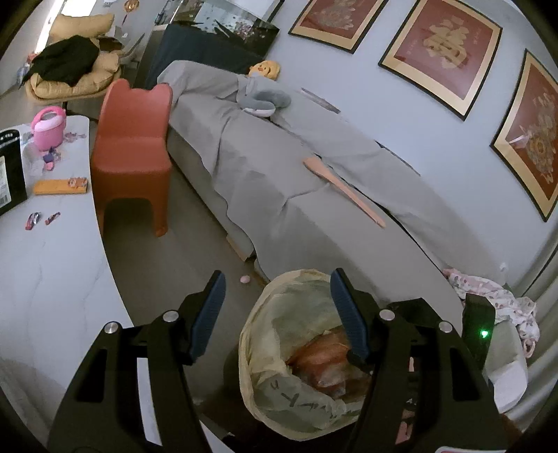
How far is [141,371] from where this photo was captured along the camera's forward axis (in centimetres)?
18.3

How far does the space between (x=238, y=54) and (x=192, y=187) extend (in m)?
1.25

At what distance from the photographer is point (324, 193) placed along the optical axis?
819 mm

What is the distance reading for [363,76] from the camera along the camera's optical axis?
1153mm

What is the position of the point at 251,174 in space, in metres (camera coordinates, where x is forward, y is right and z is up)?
(0.768, -0.093, 0.177)

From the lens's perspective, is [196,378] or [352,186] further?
[352,186]

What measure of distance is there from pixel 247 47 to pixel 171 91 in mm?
1277

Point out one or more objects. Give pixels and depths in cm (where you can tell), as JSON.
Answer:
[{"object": "small pink scrap", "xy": [245, 279], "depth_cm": 86.1}, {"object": "orange box", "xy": [59, 186]}, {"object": "grey-covered sofa", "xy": [279, 167], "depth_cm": 81.3}, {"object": "long white table", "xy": [52, 279]}, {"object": "pink toy pot", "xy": [49, 129]}]

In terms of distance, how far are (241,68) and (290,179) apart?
141.1cm

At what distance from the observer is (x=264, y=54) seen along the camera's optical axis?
156.3cm

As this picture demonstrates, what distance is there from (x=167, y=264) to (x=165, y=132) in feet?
1.88

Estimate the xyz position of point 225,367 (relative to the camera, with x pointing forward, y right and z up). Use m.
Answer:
(0.583, -0.173, -0.486)

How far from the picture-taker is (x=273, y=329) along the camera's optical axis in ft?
0.73

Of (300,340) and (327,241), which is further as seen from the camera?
(327,241)

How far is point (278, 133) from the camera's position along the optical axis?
1105mm

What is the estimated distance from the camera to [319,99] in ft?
4.00

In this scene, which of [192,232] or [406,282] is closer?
[406,282]

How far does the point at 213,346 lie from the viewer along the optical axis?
620 mm
